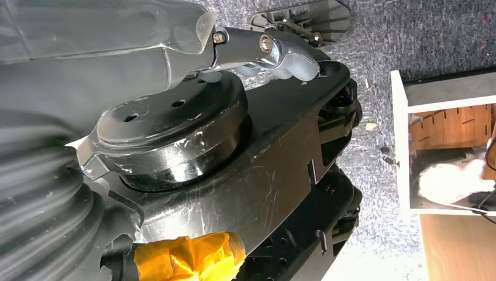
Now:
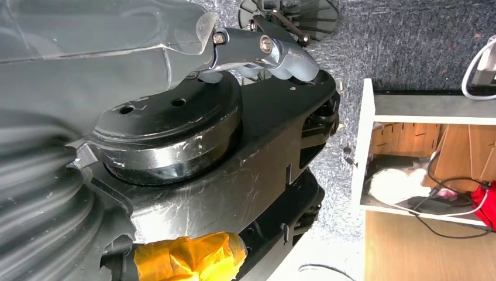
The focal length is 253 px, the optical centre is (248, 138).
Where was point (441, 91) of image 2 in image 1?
[483, 69]
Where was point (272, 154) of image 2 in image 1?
[287, 150]
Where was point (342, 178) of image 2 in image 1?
[386, 182]
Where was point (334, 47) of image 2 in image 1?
[352, 45]
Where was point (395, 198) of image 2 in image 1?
[451, 196]
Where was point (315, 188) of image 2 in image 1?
[350, 190]
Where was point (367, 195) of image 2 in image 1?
[417, 197]
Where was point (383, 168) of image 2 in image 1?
[431, 164]
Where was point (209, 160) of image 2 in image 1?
[216, 158]
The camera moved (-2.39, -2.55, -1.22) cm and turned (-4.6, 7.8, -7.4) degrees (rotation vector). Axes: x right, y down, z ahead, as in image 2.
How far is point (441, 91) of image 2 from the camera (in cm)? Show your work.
In image 1: (483, 69)
Lens distortion: small
Without the rotation = (483, 69) rotated by (4.6, -7.8, 7.4) degrees = (437, 82)
Disparity in y = 82 - 91 = -9 px, too small to triangulate
Depth by eye: about 88.7 cm
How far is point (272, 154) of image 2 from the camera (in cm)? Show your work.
In image 1: (287, 150)
Lens distortion: small
Without the rotation = (287, 150) rotated by (4.6, -7.8, 7.4) degrees = (252, 132)
Disparity in y = 132 - 154 = -22 px
Pixels from centre = 132 - 138 = -6 px
Depth = (focal length * move down - pixels from centre * move ahead) / disparity = (253 * (-2.55) - (-6) * (-1.22)) / (-22) = (-645.15 - 7.32) / (-22) = -652.47 / (-22) = 29.7 cm
